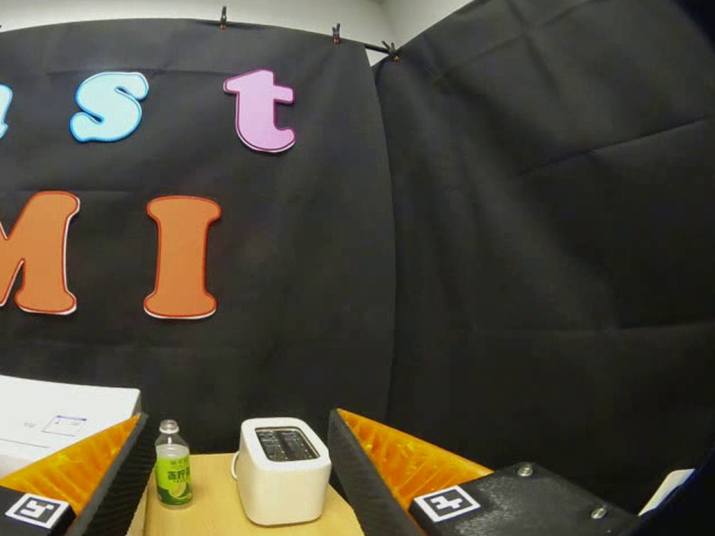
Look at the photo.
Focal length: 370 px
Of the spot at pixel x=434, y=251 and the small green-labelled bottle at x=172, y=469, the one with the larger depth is the spot at pixel x=434, y=251.
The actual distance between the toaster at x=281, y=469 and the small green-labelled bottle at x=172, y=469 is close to 177mm.
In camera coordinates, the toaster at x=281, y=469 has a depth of 423mm.
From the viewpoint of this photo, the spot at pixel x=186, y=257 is 714mm away.
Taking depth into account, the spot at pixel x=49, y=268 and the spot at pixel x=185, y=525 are 648mm apart.
